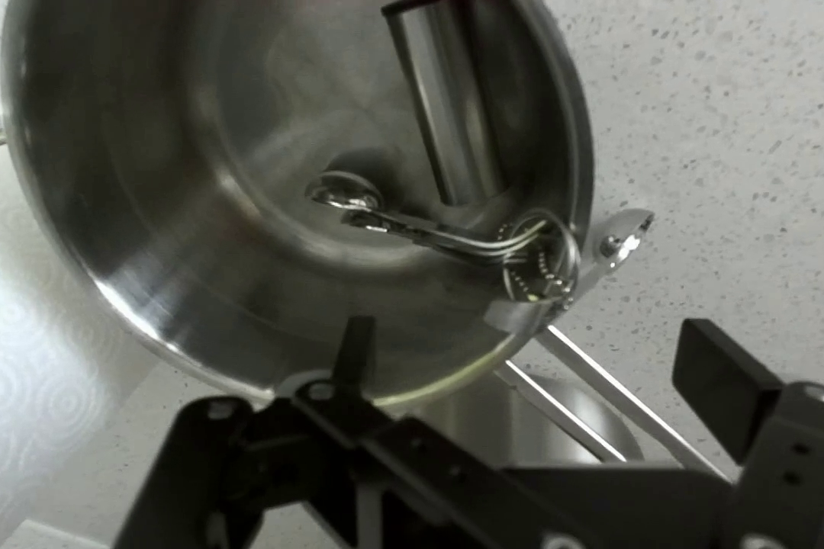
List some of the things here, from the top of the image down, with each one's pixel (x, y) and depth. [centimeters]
1. metal cylinder: [431, 40]; 19.4 cm
2. stainless steel pot: [169, 150]; 24.2 cm

